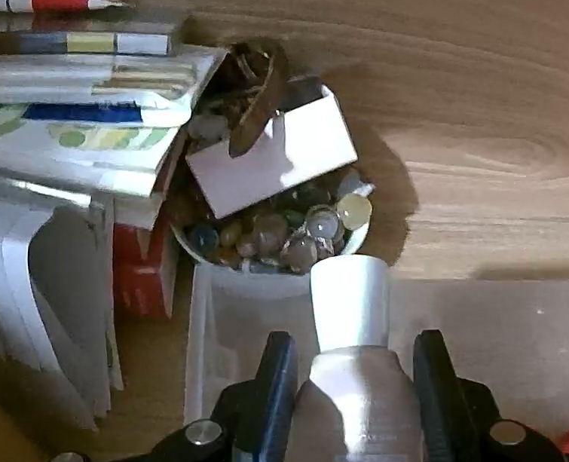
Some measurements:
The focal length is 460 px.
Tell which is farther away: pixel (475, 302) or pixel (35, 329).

Pixel (475, 302).

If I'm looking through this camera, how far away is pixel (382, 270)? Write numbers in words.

Twelve centimetres.

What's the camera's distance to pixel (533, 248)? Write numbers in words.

Thirty-two centimetres.

